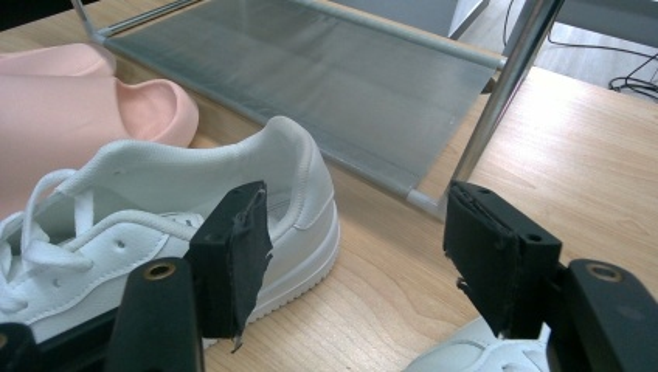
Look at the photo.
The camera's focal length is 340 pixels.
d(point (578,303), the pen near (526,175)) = Not visible.
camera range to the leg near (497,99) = 18 cm.
